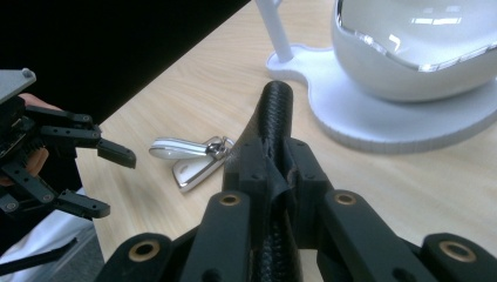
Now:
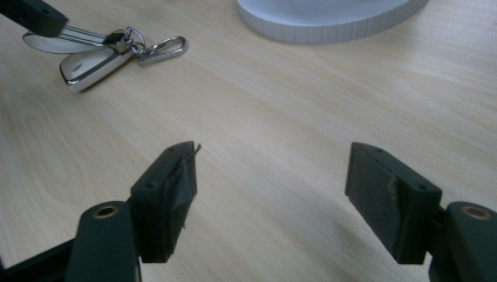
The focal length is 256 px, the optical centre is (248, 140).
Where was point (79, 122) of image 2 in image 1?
[188, 220]
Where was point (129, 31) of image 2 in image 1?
[224, 140]
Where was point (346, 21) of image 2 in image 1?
[421, 137]
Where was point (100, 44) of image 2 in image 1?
[203, 153]
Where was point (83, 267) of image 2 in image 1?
on the gripper
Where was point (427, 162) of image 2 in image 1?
out of view
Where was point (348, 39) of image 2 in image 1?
[425, 150]
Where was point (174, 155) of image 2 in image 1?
on the gripper
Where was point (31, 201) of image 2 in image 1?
out of view
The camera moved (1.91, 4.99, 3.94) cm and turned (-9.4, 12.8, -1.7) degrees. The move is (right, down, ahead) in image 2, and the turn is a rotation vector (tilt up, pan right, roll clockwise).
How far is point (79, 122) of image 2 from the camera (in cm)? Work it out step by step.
Same point in image 1: (188, 220)
Lens distortion: small
Corrected for the turn = (188, 220) rotated by (9.4, -12.8, 1.7) degrees = (125, 177)
Parallax in y = 177 − 122 = 55 px
Pixels from centre = 177 − 140 = 37 px
Depth = (focal length × move down − pixels from centre × move ahead) ÷ parallax = (256 × 4.99 − 37 × 3.94) ÷ 55 = (1277.44 − 145.78) ÷ 55 = 1131.66 ÷ 55 = 20.6 cm
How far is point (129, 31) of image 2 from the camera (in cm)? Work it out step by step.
Same point in image 1: (224, 140)
Lens distortion: small
Corrected for the turn = (224, 140) rotated by (9.4, -12.8, 1.7) degrees = (164, 95)
Parallax in y = 95 − 31 = 64 px
Pixels from centre = 95 − 140 = -45 px
Depth = (focal length × move down − pixels from centre × move ahead) ÷ parallax = (256 × 4.99 − (-45) × 3.94) ÷ 64 = (1277.44 − (-177.3)) ÷ 64 = 1454.74 ÷ 64 = 22.7 cm
